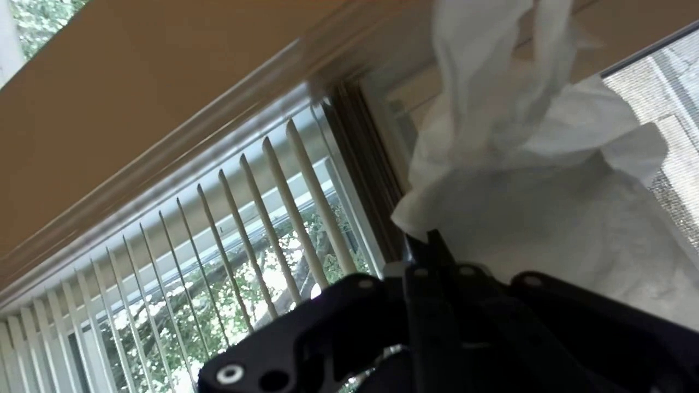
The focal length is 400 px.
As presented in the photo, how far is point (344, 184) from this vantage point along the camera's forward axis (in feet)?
0.773

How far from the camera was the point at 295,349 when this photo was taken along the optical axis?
90 mm

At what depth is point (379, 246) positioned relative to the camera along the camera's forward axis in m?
0.219

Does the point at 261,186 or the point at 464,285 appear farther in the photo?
the point at 261,186

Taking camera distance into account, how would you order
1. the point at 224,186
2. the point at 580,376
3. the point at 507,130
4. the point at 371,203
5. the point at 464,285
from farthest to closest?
the point at 224,186
the point at 371,203
the point at 507,130
the point at 464,285
the point at 580,376

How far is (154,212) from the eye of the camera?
300 millimetres

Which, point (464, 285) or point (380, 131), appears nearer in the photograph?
point (464, 285)

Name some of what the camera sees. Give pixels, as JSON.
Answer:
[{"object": "white napkin", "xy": [529, 207]}]

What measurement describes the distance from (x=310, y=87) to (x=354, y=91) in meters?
0.026

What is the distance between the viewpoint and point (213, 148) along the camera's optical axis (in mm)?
254

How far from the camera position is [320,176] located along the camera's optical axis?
25.3 cm

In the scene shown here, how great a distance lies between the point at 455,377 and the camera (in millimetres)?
76

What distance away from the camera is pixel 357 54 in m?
0.218

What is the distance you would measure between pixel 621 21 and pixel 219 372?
9.43 inches

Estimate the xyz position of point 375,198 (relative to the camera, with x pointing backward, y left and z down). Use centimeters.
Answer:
(-22.0, -1.3, -0.1)

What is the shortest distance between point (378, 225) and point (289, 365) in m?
0.139

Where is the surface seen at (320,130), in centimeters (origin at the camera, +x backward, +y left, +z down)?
(-24.5, 1.9, -4.2)

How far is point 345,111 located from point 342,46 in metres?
0.035
